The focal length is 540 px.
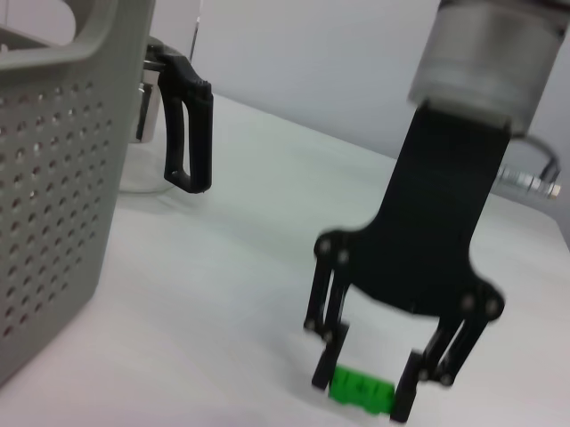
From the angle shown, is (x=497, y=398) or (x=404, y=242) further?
(x=497, y=398)

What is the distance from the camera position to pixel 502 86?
0.713 feet

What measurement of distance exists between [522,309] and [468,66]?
1.080 ft

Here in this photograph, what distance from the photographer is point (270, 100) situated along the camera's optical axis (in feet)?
2.820

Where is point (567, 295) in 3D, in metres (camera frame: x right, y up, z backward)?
(0.283, -0.077, -0.539)

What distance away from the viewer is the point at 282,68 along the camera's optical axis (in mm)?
836

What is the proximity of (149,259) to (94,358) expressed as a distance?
0.109 meters

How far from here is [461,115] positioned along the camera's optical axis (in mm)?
230

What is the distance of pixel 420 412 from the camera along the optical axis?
0.320 meters

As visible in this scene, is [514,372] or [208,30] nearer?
[514,372]

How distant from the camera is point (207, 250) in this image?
420 mm

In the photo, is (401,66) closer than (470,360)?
No

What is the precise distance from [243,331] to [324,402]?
6.8 centimetres

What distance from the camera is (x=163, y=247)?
0.407 metres

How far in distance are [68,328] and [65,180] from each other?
10.6 cm

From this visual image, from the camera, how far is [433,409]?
325 millimetres

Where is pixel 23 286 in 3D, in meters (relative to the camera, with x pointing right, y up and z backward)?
(-0.110, -0.029, -0.235)
